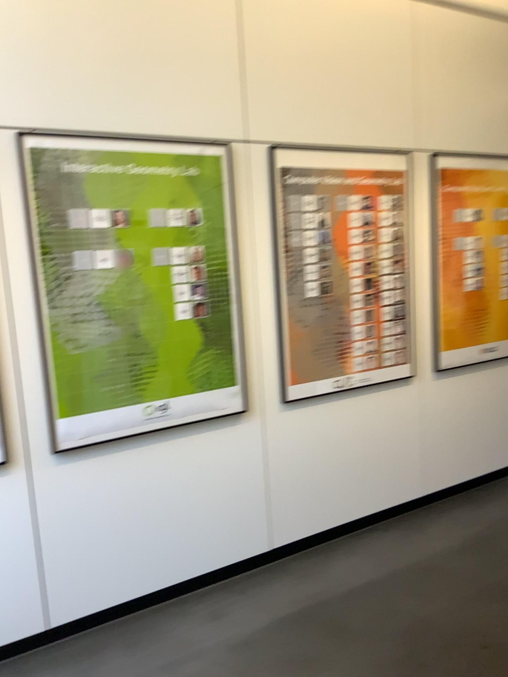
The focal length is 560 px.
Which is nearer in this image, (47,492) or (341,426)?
(47,492)

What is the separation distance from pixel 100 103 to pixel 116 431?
1.39 metres

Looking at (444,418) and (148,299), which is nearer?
(148,299)

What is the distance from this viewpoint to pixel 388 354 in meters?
3.20

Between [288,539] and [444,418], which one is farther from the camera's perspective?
[444,418]

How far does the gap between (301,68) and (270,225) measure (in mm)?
795

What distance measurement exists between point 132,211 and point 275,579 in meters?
1.88

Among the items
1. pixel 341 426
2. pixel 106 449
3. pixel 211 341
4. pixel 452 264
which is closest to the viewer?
pixel 106 449

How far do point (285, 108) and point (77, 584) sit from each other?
7.93ft

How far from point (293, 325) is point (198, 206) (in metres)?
0.78

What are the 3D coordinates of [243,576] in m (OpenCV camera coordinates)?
(-0.05, 1.23, 2.80)

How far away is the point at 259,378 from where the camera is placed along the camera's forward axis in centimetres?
281

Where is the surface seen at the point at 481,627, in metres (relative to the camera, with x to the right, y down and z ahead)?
(0.95, 1.23, 2.32)

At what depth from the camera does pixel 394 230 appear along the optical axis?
3.14 meters

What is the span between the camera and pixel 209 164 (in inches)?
101

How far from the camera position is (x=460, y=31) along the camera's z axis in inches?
129

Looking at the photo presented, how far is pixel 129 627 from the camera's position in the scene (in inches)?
97.0

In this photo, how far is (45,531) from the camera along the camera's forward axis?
7.72 ft

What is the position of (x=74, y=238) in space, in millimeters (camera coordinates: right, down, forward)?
(-732, -381, 2287)

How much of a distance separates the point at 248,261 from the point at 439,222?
131 cm

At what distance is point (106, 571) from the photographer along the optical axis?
2504 millimetres

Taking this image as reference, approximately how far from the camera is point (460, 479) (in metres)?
3.66

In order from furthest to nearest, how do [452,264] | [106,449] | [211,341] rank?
1. [452,264]
2. [211,341]
3. [106,449]
